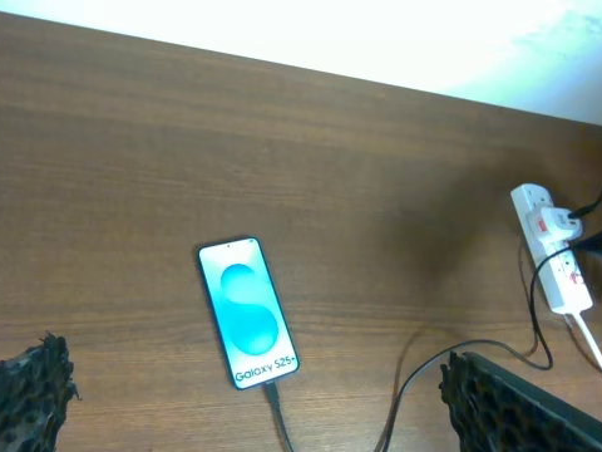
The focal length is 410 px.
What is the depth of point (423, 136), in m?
0.668
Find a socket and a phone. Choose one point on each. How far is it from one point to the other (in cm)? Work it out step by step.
Socket: pixel (561, 280), depth ~ 59.2 cm
Phone: pixel (243, 300), depth ~ 45.3 cm
Difference across the image ~ 45.8 cm
Depth difference = 59.2 - 45.3 = 13.9 cm
Distance = sqrt(difference across the image**2 + depth difference**2) = sqrt(45.8**2 + 13.9**2) = 47.9 cm
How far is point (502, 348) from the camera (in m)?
0.540
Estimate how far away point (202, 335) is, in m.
0.429
